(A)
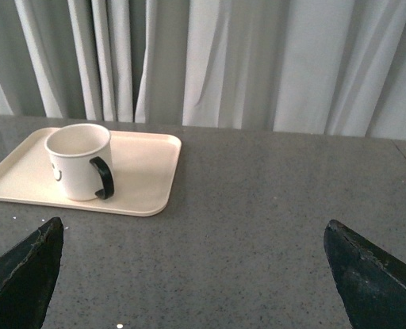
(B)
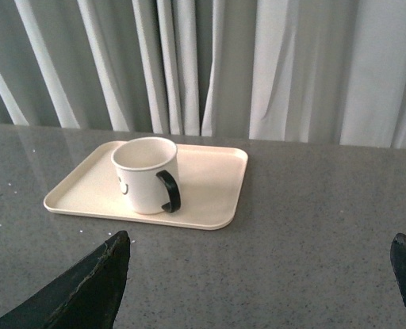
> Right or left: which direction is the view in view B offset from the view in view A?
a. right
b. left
b
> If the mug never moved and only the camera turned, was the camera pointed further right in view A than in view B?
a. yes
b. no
a
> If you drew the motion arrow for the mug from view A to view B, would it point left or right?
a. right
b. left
a
